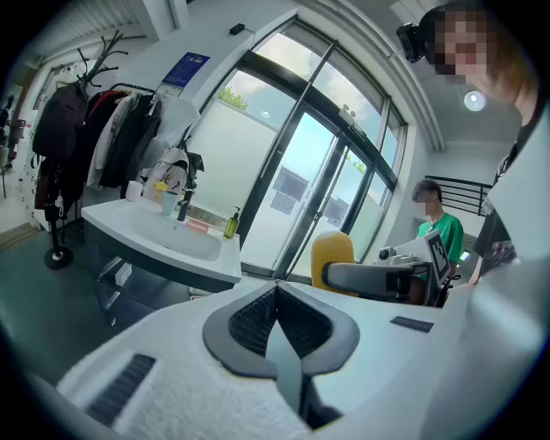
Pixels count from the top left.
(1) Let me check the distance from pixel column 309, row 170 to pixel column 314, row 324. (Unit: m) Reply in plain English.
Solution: The straight-line distance between pixel column 309, row 170 and pixel column 314, row 324 is 1.80 meters.
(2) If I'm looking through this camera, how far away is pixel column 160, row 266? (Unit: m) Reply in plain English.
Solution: The picture puts pixel column 160, row 266 at a depth of 0.35 meters.
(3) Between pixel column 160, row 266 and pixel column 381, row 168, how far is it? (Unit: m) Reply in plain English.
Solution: The real-world distance between pixel column 381, row 168 and pixel column 160, row 266 is approximately 3.15 meters.
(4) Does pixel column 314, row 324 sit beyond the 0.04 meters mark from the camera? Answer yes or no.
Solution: Yes
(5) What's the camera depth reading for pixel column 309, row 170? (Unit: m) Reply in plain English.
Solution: The picture puts pixel column 309, row 170 at a depth of 1.66 meters.
